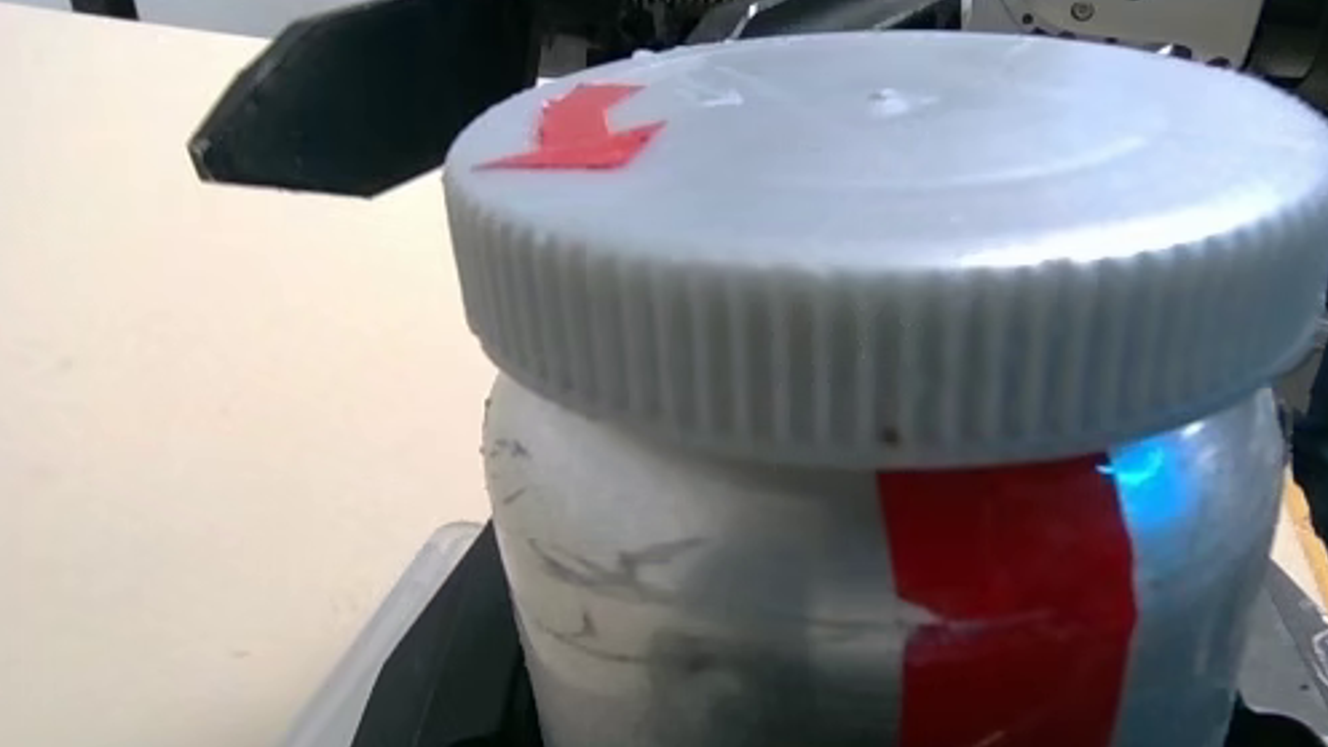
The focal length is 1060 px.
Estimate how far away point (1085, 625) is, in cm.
6.4
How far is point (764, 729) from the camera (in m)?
0.068
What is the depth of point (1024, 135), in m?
0.070
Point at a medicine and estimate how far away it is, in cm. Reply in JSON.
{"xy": [884, 338], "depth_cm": 5.6}
